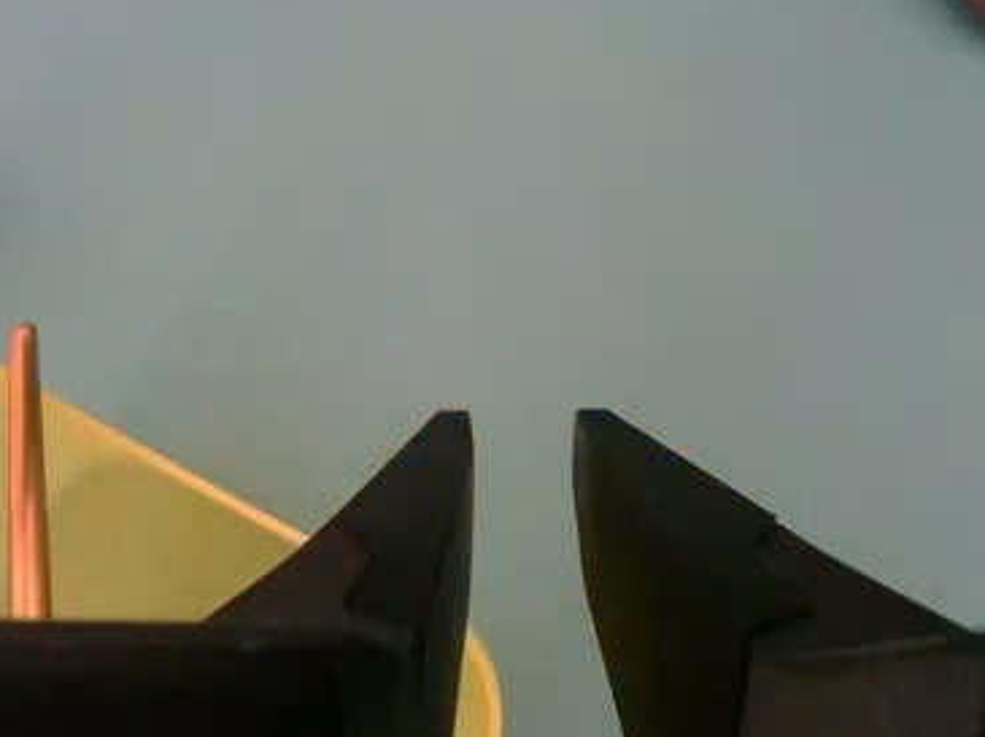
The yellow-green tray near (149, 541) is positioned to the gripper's left.
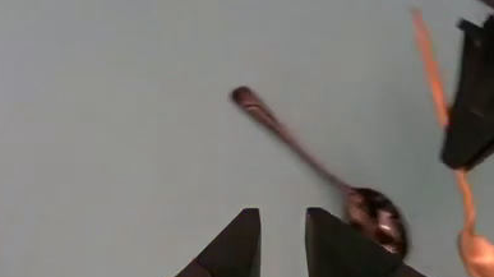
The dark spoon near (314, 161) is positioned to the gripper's right.
